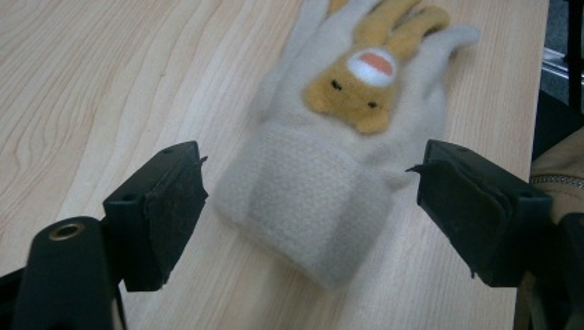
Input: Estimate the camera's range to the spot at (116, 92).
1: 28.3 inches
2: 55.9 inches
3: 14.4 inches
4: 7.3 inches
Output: 4: 7.3 inches
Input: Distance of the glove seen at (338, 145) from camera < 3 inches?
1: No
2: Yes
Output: 1: No
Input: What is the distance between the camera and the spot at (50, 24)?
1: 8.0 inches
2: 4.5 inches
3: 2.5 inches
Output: 1: 8.0 inches
